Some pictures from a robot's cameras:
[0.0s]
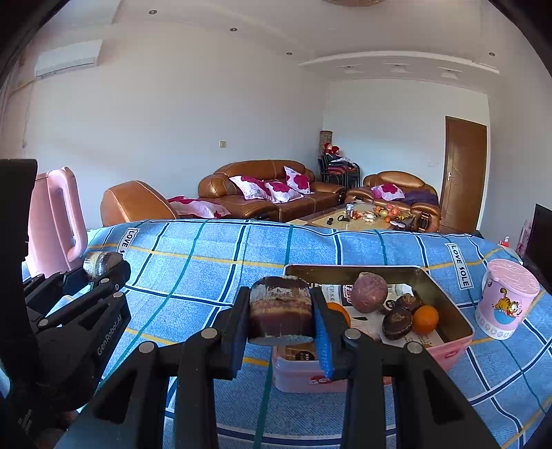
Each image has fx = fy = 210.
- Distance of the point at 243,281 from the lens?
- It's about 30.0 centimeters away.
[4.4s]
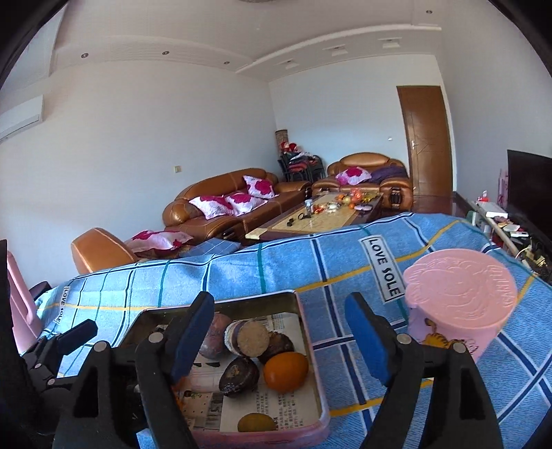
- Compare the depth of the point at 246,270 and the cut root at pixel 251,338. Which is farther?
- The more distant is the point at 246,270.
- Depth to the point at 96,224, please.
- 163.1 centimeters, roughly.
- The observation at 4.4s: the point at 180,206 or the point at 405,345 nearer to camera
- the point at 405,345
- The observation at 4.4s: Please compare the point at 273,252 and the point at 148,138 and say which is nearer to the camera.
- Should be the point at 273,252.
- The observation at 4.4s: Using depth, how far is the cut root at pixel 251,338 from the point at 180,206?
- Just about 241.1 centimeters.
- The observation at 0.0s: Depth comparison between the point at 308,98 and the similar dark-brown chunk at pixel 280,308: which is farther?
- The more distant is the point at 308,98.
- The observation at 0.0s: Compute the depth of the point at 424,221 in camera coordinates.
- 250.0 centimeters, roughly.
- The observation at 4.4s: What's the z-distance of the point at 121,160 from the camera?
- It's about 180.5 centimeters away.
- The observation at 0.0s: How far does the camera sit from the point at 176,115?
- Approximately 193.4 centimeters.
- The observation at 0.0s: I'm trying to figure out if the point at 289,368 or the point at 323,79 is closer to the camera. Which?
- Closer: the point at 289,368
